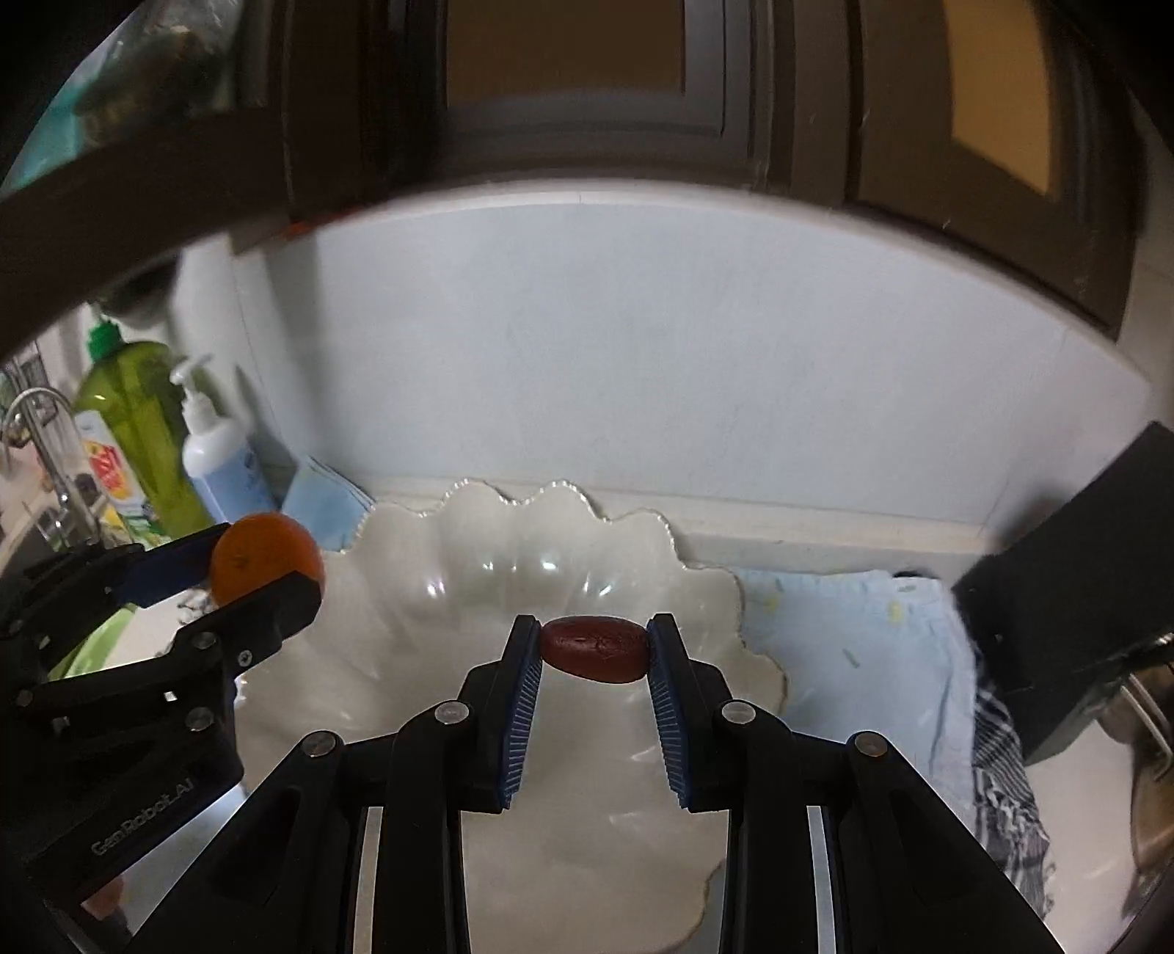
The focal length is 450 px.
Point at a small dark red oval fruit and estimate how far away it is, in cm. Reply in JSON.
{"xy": [593, 649], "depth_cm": 11.1}
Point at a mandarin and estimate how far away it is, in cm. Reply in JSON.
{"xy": [263, 560], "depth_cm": 12.0}
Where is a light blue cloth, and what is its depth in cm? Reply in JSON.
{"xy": [860, 640], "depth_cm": 25.7}
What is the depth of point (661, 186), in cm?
21.0
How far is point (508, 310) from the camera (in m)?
0.232
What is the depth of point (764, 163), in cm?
25.1
